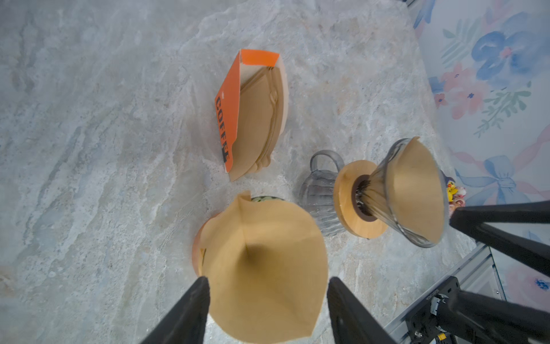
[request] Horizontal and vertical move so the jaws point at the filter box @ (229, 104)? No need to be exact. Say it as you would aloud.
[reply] Five centimetres left and five centimetres up.
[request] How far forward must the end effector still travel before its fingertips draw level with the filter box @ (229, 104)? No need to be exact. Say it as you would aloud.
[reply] Twenty centimetres.
